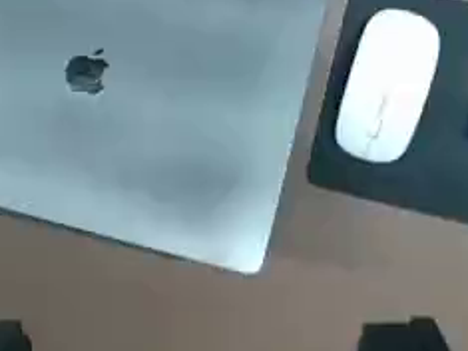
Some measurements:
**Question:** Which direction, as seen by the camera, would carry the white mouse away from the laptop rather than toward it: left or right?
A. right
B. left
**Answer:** A. right

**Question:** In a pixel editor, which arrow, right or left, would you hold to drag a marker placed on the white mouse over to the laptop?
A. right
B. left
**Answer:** B. left

